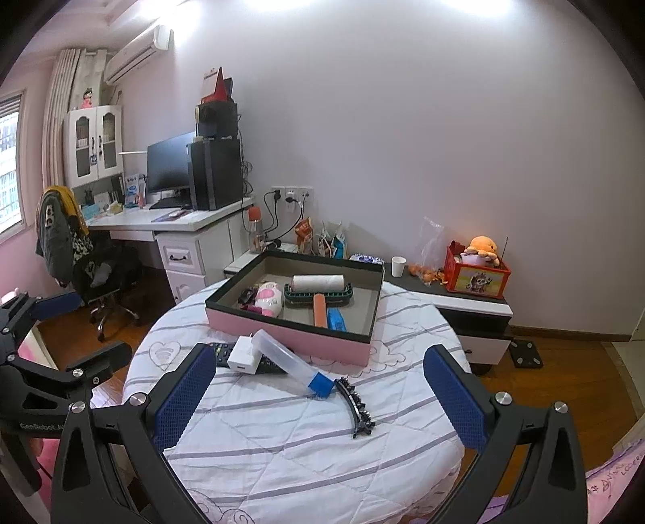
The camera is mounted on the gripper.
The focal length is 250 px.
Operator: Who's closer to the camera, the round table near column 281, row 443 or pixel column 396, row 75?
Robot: the round table near column 281, row 443
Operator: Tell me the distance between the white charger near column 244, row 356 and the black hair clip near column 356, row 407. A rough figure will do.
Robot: roughly 16 cm
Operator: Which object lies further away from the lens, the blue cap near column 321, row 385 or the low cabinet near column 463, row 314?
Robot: the low cabinet
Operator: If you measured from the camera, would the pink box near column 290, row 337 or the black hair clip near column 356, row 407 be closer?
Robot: the black hair clip
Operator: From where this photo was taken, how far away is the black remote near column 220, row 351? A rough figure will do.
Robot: roughly 35 cm
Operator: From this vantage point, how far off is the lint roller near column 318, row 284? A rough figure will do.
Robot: roughly 48 cm
